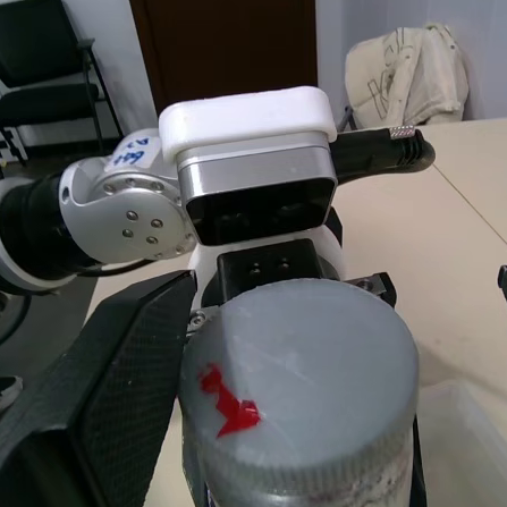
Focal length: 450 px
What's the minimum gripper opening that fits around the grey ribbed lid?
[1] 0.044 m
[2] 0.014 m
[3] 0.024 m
[1]
